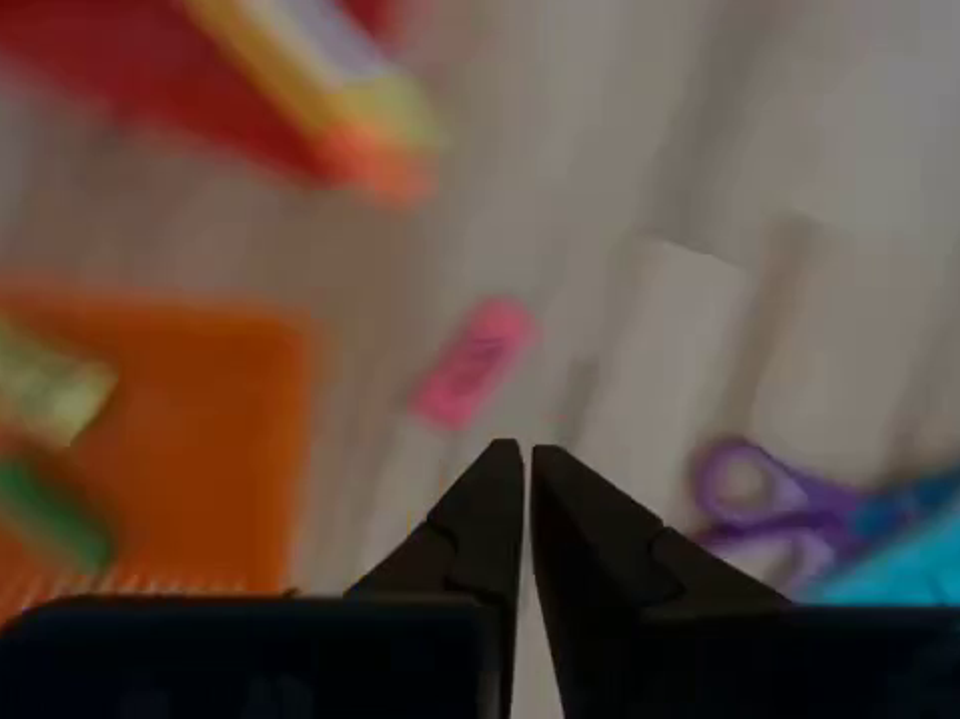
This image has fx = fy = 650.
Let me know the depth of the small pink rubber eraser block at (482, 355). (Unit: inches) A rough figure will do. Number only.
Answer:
9
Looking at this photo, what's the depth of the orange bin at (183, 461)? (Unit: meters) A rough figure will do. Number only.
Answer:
0.22
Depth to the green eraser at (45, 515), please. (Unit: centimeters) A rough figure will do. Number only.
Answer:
20
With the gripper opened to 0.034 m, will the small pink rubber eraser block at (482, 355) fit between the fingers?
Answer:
Yes
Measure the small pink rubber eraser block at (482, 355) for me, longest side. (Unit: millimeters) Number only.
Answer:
53
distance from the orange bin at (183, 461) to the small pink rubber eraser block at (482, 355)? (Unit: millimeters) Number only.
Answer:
108
